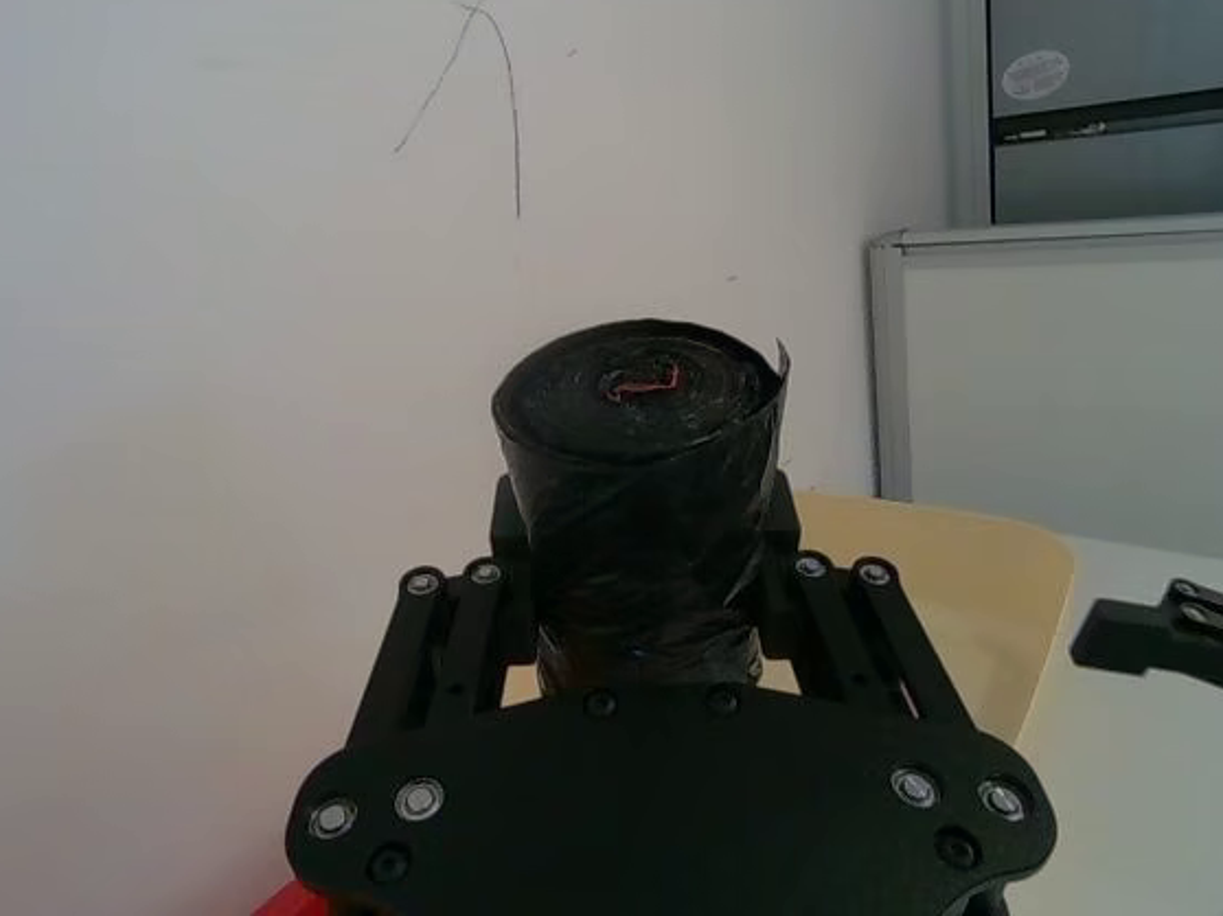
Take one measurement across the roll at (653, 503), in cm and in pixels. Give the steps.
Actual size ≈ 4.4 cm
Edges: (520, 509), (767, 498)
Size in the image = √((767 − 520)² + (509 − 498)²) = 247 px
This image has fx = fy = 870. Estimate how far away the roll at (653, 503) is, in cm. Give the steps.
Depth = focal length × actual size / size in the image = 870 × 4.4 / 247 = 15.5 cm
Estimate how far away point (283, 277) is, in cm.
34.3
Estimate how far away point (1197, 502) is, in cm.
76.1
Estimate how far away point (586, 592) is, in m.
0.153
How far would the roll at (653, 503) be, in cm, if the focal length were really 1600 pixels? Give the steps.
Depth = focal length × actual size / size in the image = 1600 × 4.4 / 247 = 28.5 cm
